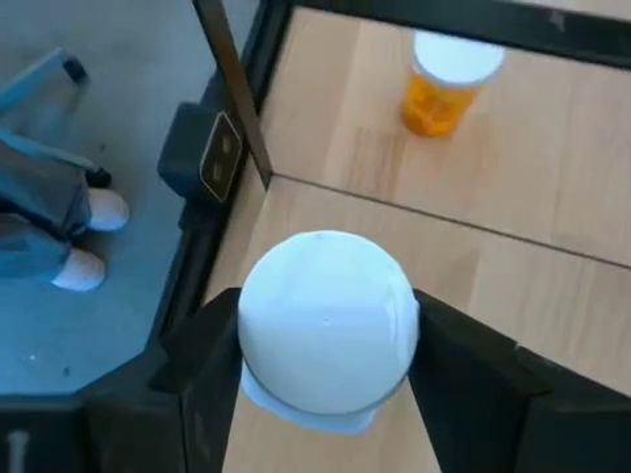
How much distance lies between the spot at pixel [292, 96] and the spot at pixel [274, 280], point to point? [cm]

As the crow flies, the spot at pixel [292, 96] to the spot at pixel [274, 280] is 22.6 cm.

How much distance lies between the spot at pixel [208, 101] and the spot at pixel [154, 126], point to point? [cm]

As the crow flies, the spot at pixel [208, 101] to the spot at pixel [154, 126] is 104.4 cm.

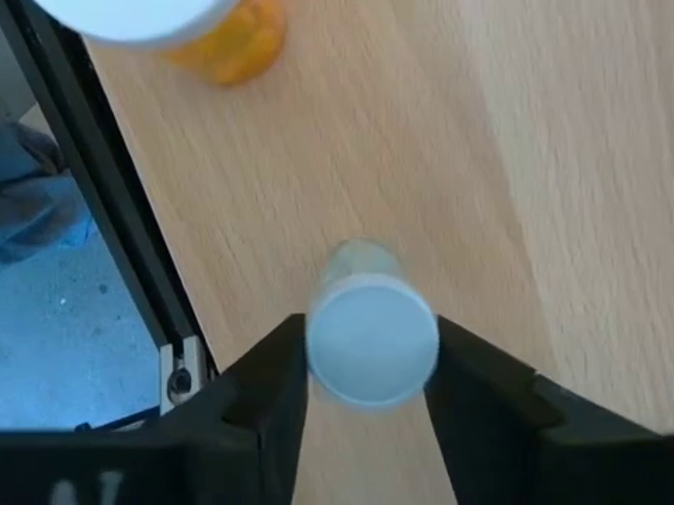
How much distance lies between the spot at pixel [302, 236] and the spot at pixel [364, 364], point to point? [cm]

As the crow flies, the spot at pixel [302, 236] to the spot at pixel [364, 364] is 6.8 cm.

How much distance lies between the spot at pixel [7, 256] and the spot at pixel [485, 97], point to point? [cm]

As the crow flies, the spot at pixel [7, 256] to the spot at pixel [485, 97] is 69.0 cm.

